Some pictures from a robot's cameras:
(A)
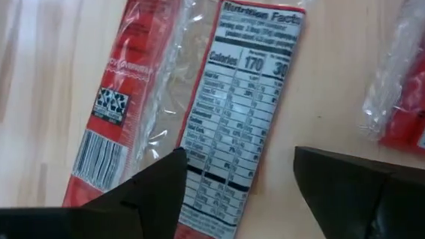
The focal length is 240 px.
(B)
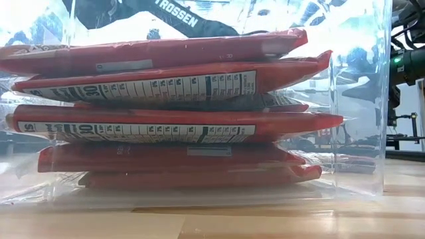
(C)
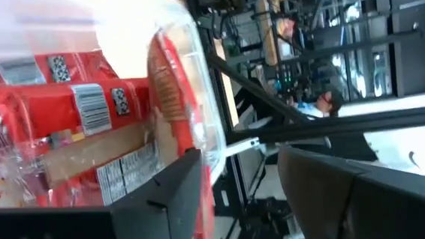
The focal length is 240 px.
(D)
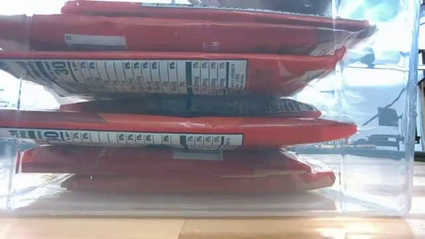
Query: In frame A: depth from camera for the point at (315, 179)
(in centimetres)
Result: 8.5 cm
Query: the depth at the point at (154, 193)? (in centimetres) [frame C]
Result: 6.5 cm
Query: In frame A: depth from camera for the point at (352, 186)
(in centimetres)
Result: 6.9 cm
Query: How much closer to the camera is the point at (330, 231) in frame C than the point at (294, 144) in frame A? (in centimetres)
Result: 4.5 cm
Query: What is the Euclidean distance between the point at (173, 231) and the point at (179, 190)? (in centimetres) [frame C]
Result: 1.0 cm
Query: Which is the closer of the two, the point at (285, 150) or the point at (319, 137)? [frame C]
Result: the point at (285, 150)
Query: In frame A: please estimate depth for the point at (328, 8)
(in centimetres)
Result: 10.8 cm
